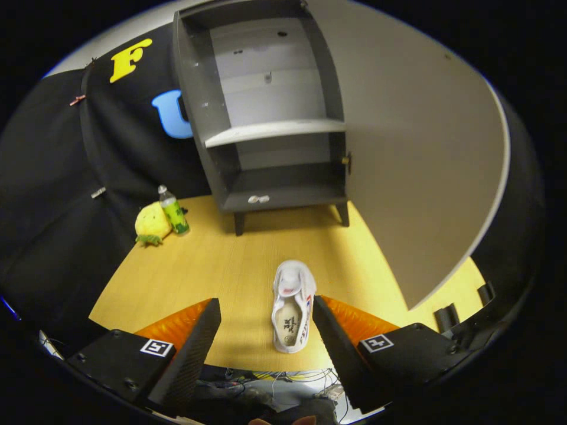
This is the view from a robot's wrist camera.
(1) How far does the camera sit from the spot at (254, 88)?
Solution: about 0.526 m
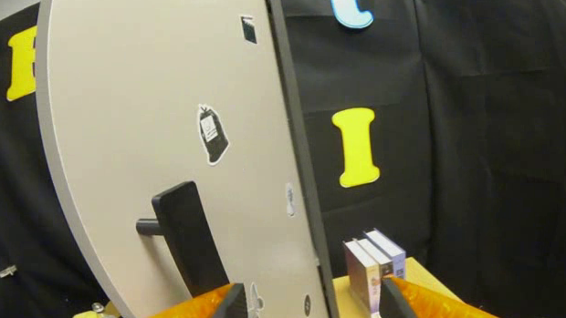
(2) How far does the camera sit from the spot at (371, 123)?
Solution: about 1.094 m
